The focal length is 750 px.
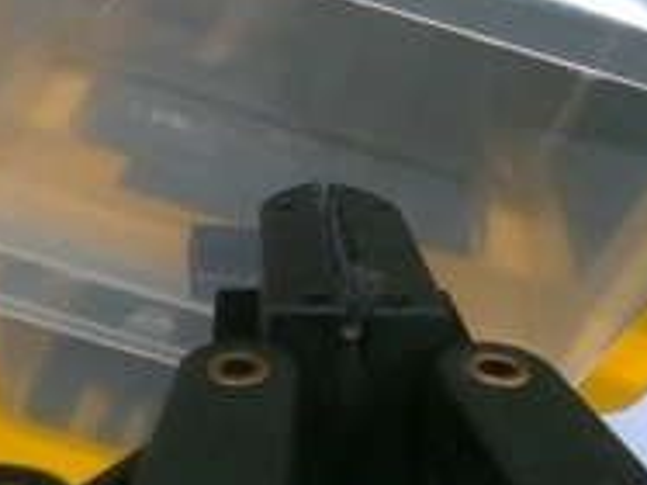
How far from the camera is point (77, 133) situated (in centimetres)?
13.8

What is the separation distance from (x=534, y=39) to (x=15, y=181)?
9.7 cm

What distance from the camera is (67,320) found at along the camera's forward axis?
0.149 metres

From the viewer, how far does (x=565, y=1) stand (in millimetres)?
89

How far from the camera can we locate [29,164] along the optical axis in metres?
0.139

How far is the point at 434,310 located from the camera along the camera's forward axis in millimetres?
82

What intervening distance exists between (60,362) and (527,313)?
0.111m

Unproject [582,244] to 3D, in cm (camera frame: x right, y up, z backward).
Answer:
(4.4, 0.0, -13.4)

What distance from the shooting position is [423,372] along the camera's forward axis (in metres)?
0.081

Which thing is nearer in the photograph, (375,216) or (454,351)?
(454,351)

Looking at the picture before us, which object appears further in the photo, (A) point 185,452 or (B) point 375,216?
(B) point 375,216

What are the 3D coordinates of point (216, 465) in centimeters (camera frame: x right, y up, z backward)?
(-0.9, -1.8, -6.0)

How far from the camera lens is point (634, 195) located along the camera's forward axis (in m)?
0.126

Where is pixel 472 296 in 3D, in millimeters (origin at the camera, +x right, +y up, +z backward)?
(25, -9, -134)

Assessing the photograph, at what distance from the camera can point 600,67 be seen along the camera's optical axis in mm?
93

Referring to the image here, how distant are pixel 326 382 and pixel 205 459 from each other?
0.077 ft

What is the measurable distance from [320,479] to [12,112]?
0.090m

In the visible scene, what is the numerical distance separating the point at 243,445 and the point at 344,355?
22 mm

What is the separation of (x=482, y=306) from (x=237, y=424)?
79 mm

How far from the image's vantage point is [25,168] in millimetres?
139
